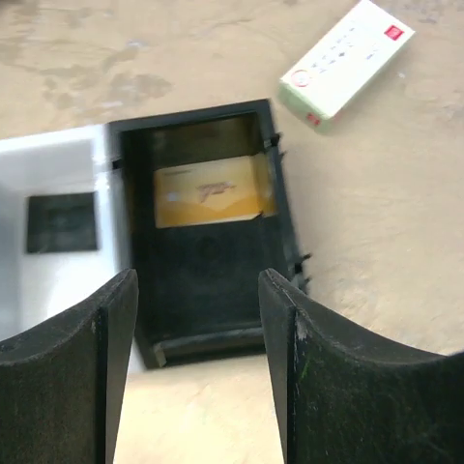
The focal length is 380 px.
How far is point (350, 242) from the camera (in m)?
0.323
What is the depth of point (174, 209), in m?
0.334
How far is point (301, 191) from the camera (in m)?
0.335
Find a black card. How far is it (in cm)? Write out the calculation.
Location: (61, 222)
Edge pixels: (58, 194), (62, 251)
Size in pixels = sqrt((62 - 58)^2 + (251 - 194)^2) = 57 px
Physical size ≈ 5.2 cm
Depth = focal length * physical size / size in pixels = 380 * 5.2 / 57 = 34.7 cm
